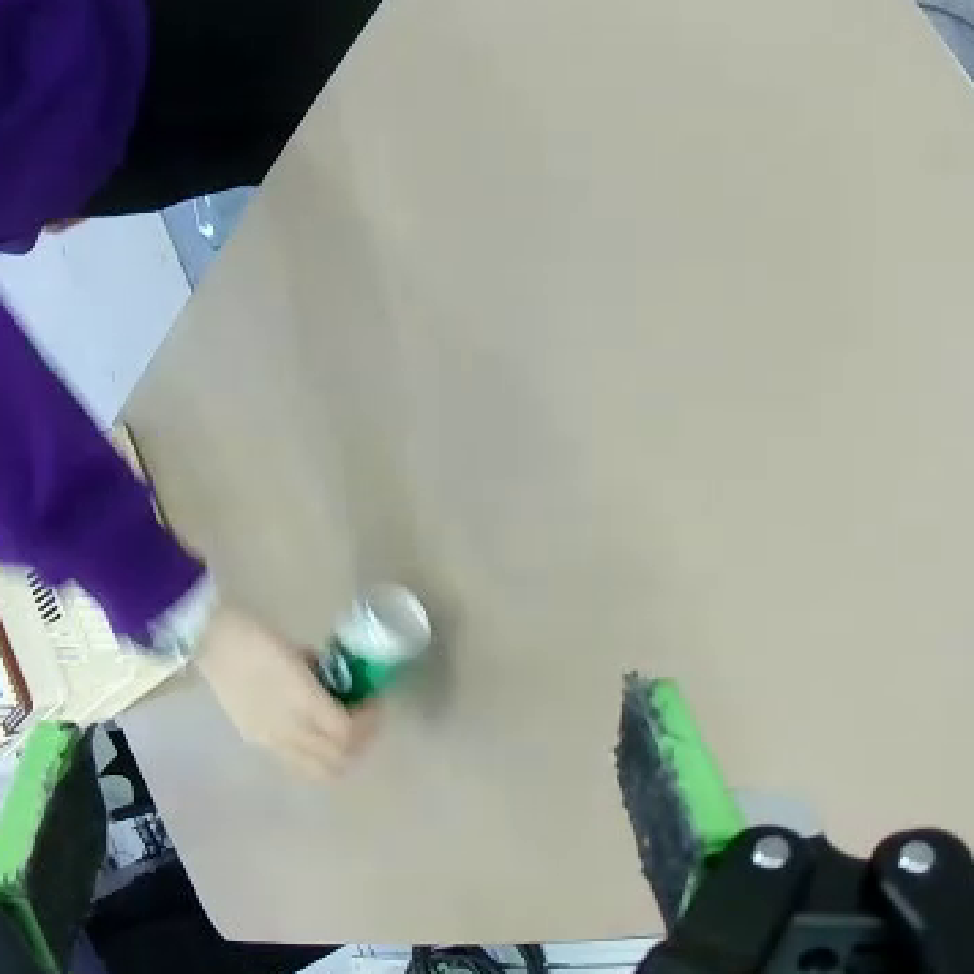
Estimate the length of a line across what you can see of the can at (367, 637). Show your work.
True size ~ 5.1 cm
Edges: (347, 617), (399, 669)
Size in the image = sqrt((399 - 347)**2 + (669 - 617)**2) = 74 px
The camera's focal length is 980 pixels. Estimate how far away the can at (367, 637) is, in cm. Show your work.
Distance = focal length * true size / size in the image = 980 * 5.1 / 74 = 67.5 cm
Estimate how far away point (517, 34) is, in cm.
50.6
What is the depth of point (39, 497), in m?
0.537
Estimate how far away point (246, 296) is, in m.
0.777
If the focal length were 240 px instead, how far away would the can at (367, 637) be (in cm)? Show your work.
Distance = focal length * true size / size in the image = 240 * 5.1 / 74 = 16.5 cm
